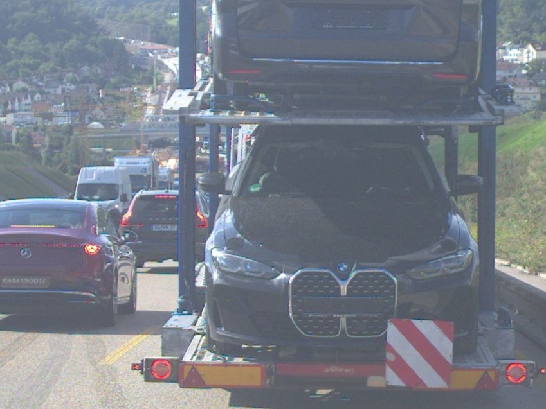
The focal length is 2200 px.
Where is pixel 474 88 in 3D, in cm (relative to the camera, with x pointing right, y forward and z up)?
(133, 1457, 77)

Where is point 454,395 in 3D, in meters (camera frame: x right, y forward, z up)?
(1.14, 13.86, -1.20)

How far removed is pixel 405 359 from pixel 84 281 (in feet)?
36.1

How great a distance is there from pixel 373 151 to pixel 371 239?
60 centimetres

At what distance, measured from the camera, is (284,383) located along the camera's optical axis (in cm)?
1384

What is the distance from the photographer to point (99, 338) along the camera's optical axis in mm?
23325

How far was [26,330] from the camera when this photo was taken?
2420cm

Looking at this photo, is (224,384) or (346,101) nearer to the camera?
(224,384)

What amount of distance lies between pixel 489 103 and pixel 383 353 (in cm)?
197

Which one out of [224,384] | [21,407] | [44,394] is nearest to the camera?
[224,384]

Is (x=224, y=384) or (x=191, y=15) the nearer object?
(x=224, y=384)

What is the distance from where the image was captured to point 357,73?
47.3 feet

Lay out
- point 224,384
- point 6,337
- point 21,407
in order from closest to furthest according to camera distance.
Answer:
1. point 224,384
2. point 21,407
3. point 6,337

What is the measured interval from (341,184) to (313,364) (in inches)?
59.7

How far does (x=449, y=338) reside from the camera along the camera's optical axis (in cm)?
1374

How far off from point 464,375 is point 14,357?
7.34 meters

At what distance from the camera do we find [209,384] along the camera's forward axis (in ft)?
46.0

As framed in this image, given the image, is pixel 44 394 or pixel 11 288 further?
pixel 11 288

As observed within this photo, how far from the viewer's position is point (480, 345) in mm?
13467

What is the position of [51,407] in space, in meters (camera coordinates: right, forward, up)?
(-1.58, 15.71, -1.44)

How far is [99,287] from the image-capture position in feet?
78.8

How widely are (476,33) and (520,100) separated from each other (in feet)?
2.12

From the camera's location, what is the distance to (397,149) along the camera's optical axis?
15.8 metres
